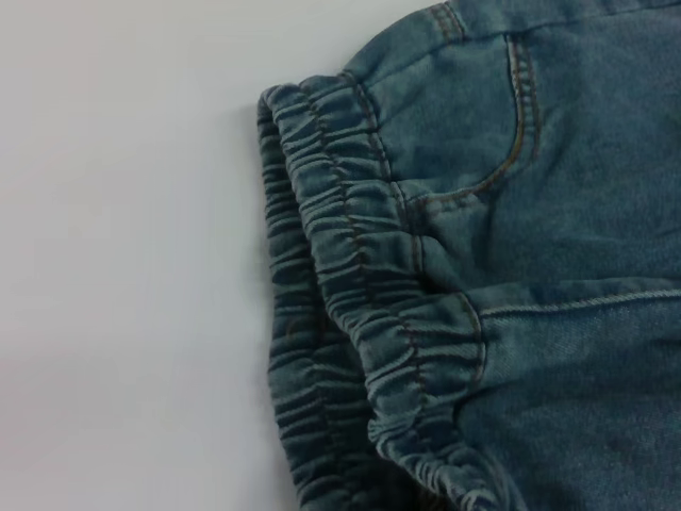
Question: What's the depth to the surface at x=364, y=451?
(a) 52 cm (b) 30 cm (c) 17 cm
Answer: b

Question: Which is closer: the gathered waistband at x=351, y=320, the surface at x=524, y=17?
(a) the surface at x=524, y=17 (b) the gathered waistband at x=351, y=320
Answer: b

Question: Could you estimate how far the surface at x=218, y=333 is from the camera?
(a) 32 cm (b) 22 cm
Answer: a

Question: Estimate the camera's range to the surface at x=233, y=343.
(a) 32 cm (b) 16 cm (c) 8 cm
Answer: a

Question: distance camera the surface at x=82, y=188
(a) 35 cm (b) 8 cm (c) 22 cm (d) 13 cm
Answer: a

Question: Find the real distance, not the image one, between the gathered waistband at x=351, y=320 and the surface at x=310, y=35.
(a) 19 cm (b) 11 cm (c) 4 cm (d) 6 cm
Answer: a

